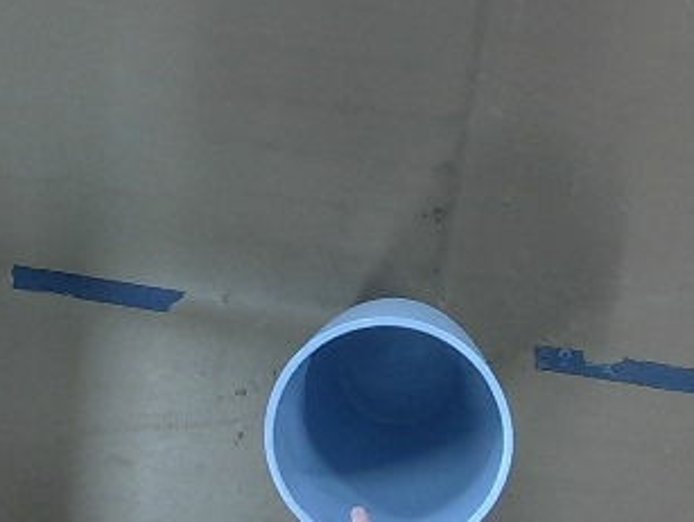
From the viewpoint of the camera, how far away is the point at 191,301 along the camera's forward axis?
438 mm

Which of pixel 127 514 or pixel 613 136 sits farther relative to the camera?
pixel 127 514

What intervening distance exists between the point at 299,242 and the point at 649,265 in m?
0.142

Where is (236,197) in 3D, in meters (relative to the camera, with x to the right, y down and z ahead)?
(-0.046, -0.026, 0.430)

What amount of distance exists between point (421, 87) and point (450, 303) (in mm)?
89

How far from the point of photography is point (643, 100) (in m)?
0.412

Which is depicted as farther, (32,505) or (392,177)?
(32,505)

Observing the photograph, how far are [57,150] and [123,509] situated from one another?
0.157 meters

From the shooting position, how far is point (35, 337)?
0.446 meters

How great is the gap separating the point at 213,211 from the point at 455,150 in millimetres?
102

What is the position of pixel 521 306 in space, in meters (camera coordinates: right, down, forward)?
(0.071, 0.018, 0.427)

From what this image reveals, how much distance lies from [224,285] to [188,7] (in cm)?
11.5

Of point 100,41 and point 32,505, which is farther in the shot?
point 32,505

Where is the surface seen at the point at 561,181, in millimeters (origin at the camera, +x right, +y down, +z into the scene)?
(86, -32, 419)

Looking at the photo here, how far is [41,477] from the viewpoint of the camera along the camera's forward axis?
1.492 ft

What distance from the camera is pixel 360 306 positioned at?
1.338 ft

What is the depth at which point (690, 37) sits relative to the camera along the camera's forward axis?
0.407m

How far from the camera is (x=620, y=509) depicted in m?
0.436

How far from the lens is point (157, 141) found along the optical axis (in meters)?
0.430

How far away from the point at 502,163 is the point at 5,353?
0.226 metres

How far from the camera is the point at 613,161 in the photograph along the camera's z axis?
1.365ft
